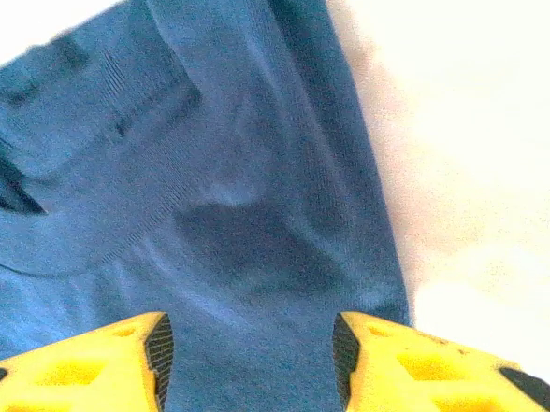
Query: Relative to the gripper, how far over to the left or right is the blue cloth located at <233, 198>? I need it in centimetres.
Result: 0.6 cm to the left to line up with the blue cloth located at <233, 198>.
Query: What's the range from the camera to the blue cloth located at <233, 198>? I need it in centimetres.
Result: The camera is 12.6 cm from the blue cloth located at <233, 198>.
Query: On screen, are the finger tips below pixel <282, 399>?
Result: No.
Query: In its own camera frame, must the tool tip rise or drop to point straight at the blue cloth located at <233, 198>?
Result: Up, in the image.
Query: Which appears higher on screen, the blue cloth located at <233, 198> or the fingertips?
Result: In the 2D image, the blue cloth located at <233, 198> appears higher than the fingertips.
